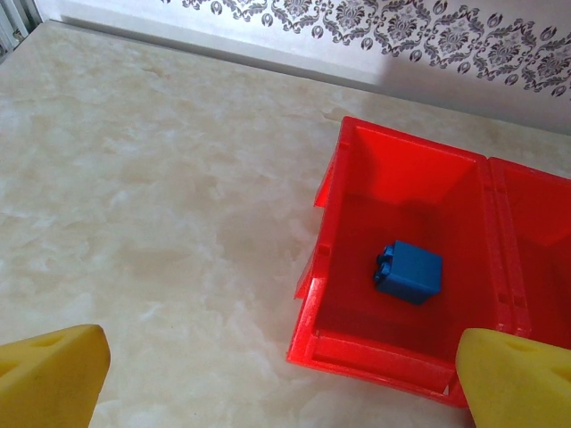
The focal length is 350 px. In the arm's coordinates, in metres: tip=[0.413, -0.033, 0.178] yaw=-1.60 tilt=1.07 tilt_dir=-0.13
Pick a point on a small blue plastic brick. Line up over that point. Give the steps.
Small blue plastic brick: pixel (409, 272)
Where the gripper would land: (233, 410)
Gap right in the image ≈ 0.120 m
Gap up in the image ≈ 0.092 m
Image right, in the arm's axes = (cos(yaw), sin(yaw)) = (cos(-1.60), sin(-1.60)) = (-0.029, -1.000)
Image up, in the arm's axes = (-sin(yaw), cos(yaw)) = (1.000, -0.029)
Move = gap right * image right + gap up * image up = 0.120 * (-0.029, -1.000) + 0.092 * (1.000, -0.029) = (0.089, -0.123) m
New position = tip + move = (0.413, -0.033) + (0.089, -0.123) = (0.502, -0.156) m
Distance to move = sqrt(0.089^2 + (-0.123)^2) = 0.152 m
Lined up before the move (within 0.02 m)? 0.152 >= 0.02, so no
